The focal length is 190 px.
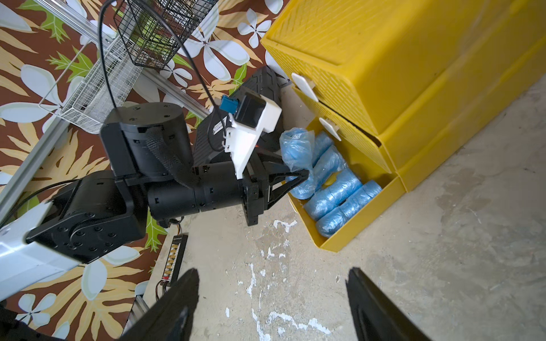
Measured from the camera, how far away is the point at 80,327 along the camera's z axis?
586 mm

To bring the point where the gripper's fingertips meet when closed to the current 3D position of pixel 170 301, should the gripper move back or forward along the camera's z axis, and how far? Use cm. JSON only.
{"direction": "back", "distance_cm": 2.4}

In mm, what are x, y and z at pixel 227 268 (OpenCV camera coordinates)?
(-104, 217, 454)

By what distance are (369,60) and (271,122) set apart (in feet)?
0.35

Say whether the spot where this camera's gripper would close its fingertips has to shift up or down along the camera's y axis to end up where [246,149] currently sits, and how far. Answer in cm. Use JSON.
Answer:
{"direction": "up", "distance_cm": 7.3}

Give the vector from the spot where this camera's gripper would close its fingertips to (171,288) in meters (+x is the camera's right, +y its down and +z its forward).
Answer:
(-0.041, -0.006, -0.018)

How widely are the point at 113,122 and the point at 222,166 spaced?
11.3 cm

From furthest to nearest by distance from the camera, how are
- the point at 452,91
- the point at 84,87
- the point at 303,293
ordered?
the point at 84,87
the point at 303,293
the point at 452,91

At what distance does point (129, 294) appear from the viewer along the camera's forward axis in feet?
2.23

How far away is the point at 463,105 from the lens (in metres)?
0.19

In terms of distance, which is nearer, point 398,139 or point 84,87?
point 398,139

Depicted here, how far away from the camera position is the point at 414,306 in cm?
22.7

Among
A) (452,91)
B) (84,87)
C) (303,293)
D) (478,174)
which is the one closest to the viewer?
(452,91)

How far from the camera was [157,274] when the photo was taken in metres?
0.66

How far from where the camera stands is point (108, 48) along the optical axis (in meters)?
0.64

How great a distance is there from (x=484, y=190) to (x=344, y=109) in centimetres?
20.1

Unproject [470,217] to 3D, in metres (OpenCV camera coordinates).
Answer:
(0.234, 0.052, 0.225)

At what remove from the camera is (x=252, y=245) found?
43.1cm

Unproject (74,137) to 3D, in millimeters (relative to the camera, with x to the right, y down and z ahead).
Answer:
(-619, -94, 599)

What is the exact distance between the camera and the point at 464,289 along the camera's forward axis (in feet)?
0.68

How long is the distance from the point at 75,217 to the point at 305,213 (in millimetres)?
283

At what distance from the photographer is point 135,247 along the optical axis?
27.65 inches

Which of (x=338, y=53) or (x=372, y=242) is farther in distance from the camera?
(x=372, y=242)

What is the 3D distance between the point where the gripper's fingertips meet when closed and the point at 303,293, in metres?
0.27

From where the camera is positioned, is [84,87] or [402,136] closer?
[402,136]

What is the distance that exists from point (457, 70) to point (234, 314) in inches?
18.80

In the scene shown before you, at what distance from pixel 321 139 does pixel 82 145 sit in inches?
29.28
